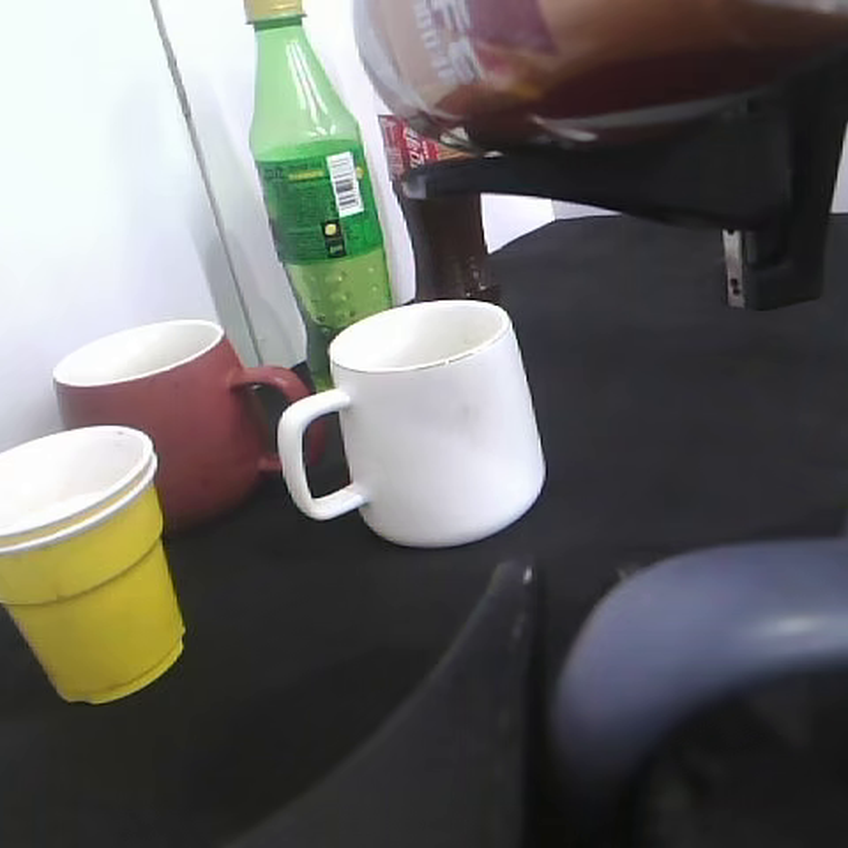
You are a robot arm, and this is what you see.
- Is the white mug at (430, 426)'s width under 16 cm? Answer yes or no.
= Yes
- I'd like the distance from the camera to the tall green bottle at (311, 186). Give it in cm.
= 47.8
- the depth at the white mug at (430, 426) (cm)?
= 36.2
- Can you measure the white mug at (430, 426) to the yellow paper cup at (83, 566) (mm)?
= 133
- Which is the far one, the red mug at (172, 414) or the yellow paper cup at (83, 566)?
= red mug
